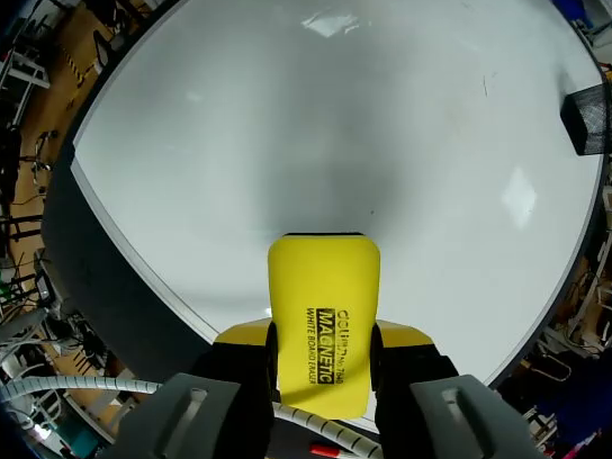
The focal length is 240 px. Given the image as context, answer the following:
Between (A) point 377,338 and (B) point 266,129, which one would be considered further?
(B) point 266,129

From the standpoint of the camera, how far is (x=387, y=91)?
0.153 m

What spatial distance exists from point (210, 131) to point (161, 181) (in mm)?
60

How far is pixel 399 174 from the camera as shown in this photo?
0.162 m

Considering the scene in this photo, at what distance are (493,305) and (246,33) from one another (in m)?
0.347

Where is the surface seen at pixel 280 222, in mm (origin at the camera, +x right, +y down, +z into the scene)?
(-18, -5, 169)

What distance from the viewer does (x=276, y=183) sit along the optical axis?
166 millimetres

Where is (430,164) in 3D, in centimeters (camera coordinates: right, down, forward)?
(9.5, -5.0, 16.0)

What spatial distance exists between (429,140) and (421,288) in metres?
0.120

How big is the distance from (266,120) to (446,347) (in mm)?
256

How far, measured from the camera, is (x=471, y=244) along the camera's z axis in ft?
0.547

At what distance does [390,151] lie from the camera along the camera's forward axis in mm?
160

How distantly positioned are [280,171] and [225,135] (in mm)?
52

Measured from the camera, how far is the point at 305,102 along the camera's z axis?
0.516ft

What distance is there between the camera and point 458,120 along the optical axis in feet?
0.503

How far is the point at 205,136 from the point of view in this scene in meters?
0.163

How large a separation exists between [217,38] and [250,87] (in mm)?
71

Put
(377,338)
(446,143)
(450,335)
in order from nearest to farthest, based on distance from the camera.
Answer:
(377,338) → (446,143) → (450,335)

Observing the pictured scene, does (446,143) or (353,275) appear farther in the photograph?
(446,143)

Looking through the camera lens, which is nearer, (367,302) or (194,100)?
(367,302)

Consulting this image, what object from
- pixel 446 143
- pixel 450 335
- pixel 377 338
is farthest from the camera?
pixel 450 335

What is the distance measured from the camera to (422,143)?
0.158 meters

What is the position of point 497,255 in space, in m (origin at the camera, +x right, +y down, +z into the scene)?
(0.178, 0.027, 0.167)
